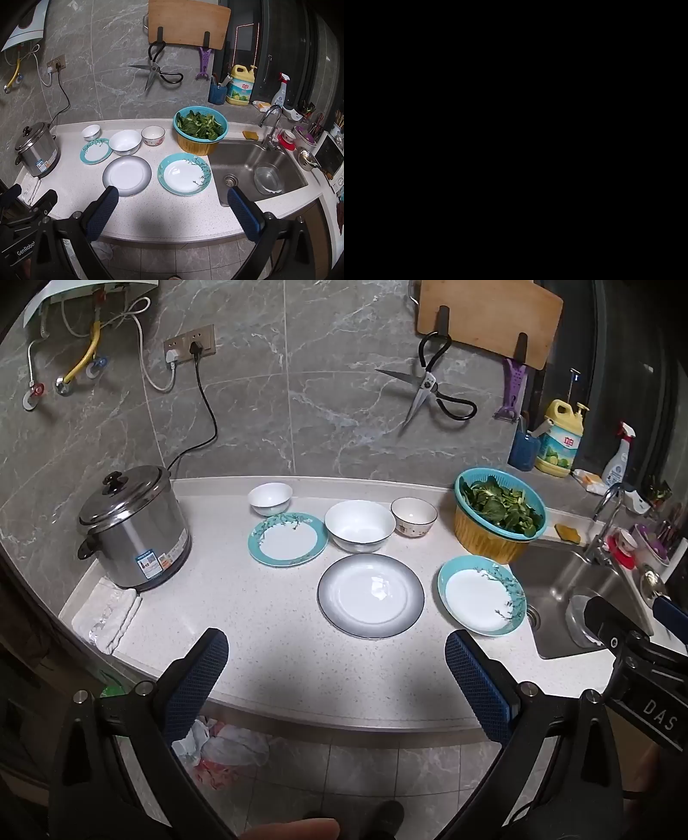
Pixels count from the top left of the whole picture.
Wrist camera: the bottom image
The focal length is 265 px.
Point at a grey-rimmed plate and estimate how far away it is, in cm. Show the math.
Pixel: (371, 596)
Endpoints: (317, 589), (425, 603)
Apparent size = sqrt((425 - 317)^2 + (603 - 589)^2) = 109 px
True size: about 21.1 cm
Depth = focal length * true size / apparent size = 265 * 21.1 / 109 = 51.3 cm
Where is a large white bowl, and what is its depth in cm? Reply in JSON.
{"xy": [359, 526], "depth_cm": 66.9}
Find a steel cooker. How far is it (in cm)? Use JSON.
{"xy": [136, 528], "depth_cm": 41.4}
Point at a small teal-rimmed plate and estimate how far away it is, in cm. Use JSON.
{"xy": [287, 540], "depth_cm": 63.1}
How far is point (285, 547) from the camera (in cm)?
61.2
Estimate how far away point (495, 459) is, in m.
0.603
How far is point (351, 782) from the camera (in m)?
0.836
